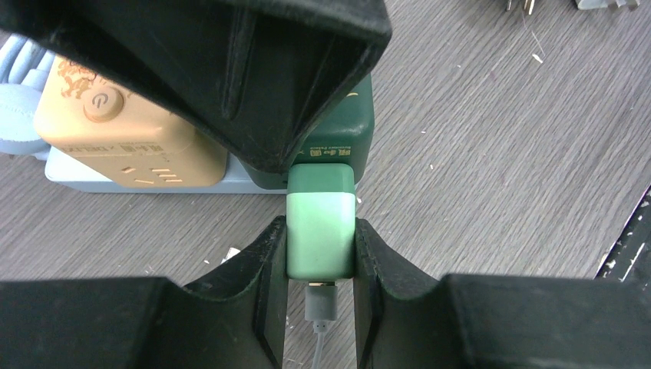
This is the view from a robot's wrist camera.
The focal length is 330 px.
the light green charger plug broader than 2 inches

no

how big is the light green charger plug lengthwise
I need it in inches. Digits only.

1.7

